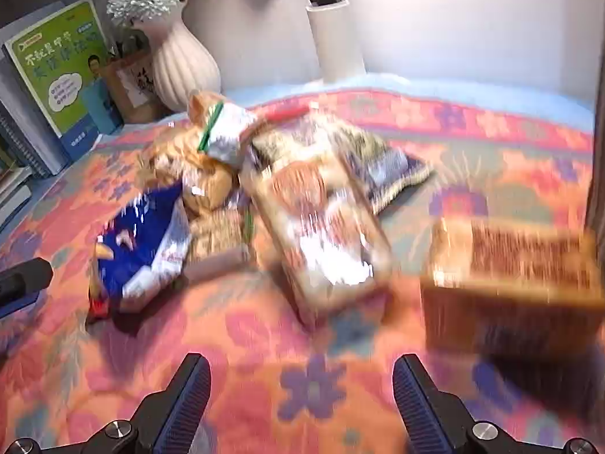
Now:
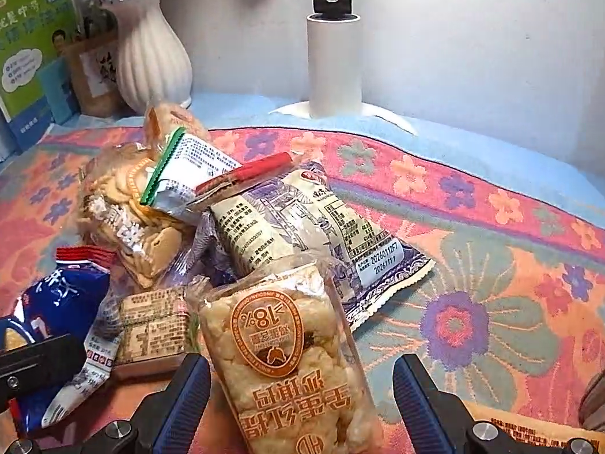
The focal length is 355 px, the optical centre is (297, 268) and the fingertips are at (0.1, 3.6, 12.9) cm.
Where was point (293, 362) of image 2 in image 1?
[320, 207]
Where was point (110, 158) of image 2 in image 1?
[165, 134]
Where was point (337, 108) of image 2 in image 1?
[345, 77]
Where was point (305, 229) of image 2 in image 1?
[325, 145]
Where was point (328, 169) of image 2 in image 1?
[341, 115]
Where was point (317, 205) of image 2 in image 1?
[331, 128]
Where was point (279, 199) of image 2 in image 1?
[303, 129]
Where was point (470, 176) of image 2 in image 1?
[459, 105]
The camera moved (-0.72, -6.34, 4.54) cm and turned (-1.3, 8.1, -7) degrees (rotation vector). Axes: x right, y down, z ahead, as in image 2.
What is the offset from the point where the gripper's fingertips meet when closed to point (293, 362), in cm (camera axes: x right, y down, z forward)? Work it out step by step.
In image 1: (320, 207)
Lens distortion: small
Corrected for the turn = (320, 207) rotated by (1.3, -8.1, 7) degrees = (278, 199)
Disparity in y = 199 - 362 = -163 px
Pixels from centre = 199 - 268 = -69 px
Depth = (focal length × move down - pixels from centre × move ahead) / disparity = (355 × (-6.34) - (-69) × 4.54) / (-163) = (-2250.7 - (-313.26)) / (-163) = -1937.44 / (-163) = 11.9 cm
Right of the camera = (x - centre x) × depth / focal length = (293 - 297) × 11.9 / 355 = -0.1 cm
Down from the camera = (y - centre y) × depth / focal length = (362 - 268) × 11.9 / 355 = 3.2 cm
Offset = (right, down, depth) - fingertips = (-0.1, 3.2, 11.9) - (0.1, 3.6, 12.9) = (-0.2, -0.4, -1.0) cm
Between the fingers? yes
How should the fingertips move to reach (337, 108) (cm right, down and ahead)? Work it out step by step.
In image 1: (345, 77)
Lens distortion: too large to triangulate
Depth by eye ≈ 29.4 cm
Right of the camera ≈ 3.6 cm
Down from the camera ≈ -14.4 cm
Offset = (right, down, depth) - fingertips = (3.6, -14.4, 29.4) - (0.1, 3.6, 12.9) = (3.5, -18.0, 16.5) cm
Between the fingers? no
